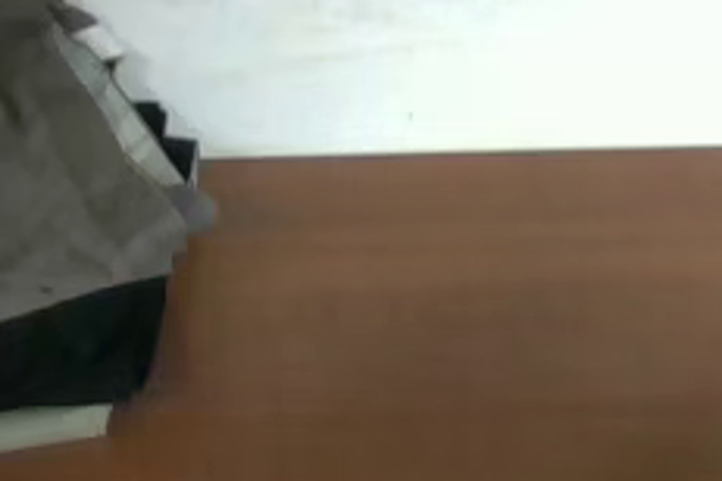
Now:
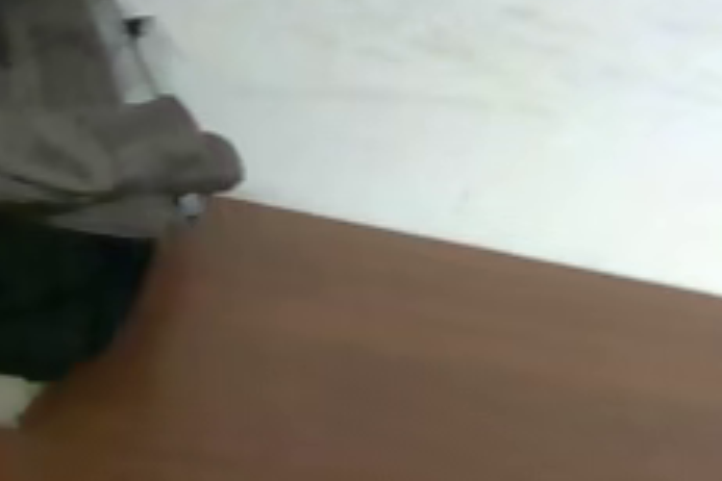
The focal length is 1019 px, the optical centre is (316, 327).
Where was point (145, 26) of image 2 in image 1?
[118, 60]
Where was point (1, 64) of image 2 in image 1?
[18, 128]
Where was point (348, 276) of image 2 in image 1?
[321, 218]
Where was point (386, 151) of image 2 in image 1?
[334, 98]
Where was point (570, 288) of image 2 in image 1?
[504, 178]
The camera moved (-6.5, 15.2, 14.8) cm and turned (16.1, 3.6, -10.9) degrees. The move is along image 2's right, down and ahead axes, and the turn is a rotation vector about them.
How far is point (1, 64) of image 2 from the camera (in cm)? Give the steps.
Match in image 1: (18, 128)
Lens distortion: small
Without the rotation = (18, 128) rotated by (-16.1, -3.6, 10.9) degrees = (-29, 356)
Shift in y = 356 - 64 = 292 px
Pixels from centre = 356 - 327 = 29 px
Depth = (focal length * move down - pixels from centre * move ahead) / shift = (1019 * 15.2 - 29 * 14.8) / 292 = (15488.8 - 429.2) / 292 = 15059.6 / 292 = 51.6 cm
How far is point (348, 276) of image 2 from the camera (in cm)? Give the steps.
Match in image 1: (321, 218)
Lens distortion: small
Without the rotation = (321, 218) rotated by (-16.1, -3.6, 10.9) degrees = (250, 502)
Shift in y = 502 - 276 = 226 px
Pixels from centre = 502 - 327 = 175 px
Depth = (focal length * move down - pixels from centre * move ahead) / shift = (1019 * 15.2 - 175 * 14.8) / 226 = (15488.8 - 2590) / 226 = 12898.8 / 226 = 57.1 cm
